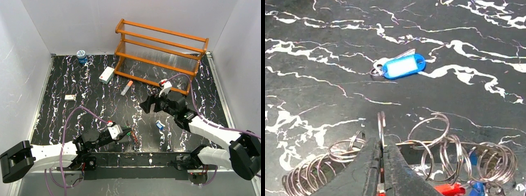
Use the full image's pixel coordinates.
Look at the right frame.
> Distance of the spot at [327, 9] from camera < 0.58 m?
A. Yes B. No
A. Yes
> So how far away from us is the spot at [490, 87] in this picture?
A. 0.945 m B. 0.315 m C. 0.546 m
B. 0.315 m
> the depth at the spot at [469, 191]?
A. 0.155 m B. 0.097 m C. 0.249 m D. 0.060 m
C. 0.249 m
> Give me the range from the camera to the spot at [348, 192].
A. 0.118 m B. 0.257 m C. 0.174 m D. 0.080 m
D. 0.080 m
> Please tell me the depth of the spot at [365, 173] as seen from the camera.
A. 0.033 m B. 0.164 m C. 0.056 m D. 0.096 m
D. 0.096 m
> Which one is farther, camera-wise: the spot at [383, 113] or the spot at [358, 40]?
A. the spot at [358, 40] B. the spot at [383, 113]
A. the spot at [358, 40]
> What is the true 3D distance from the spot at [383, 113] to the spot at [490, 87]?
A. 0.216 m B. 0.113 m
B. 0.113 m
